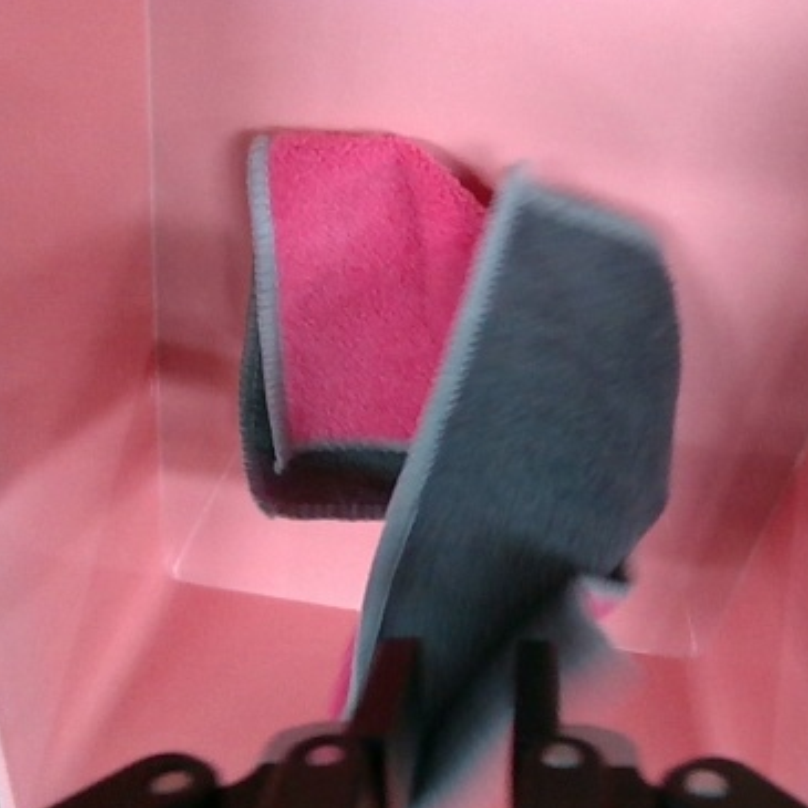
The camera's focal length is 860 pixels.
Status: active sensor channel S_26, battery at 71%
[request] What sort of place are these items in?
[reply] Inside a pink box or bin
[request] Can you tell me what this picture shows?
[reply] A dark gripper holds a grey cloth with a pale stitched edge inside a pink container, with a folded pink and grey cloth behind it.
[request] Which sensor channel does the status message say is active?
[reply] The active sensor channel is S_26.
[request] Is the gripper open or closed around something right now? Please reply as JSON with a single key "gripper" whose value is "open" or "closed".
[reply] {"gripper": "closed"}
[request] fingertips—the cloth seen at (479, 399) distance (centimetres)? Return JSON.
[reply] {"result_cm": 6.1}
